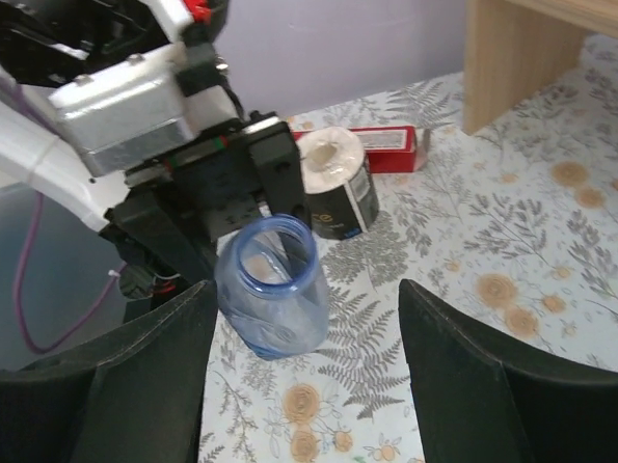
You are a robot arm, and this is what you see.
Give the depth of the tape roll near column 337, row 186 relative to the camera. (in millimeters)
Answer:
442mm
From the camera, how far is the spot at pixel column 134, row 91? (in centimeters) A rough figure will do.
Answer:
13cm
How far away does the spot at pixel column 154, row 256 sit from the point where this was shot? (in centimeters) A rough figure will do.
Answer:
51cm
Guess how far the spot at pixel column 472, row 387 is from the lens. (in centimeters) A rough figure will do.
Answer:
8cm
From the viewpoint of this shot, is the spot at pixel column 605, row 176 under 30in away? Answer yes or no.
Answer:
yes
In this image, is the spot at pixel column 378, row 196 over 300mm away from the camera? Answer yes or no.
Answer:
yes
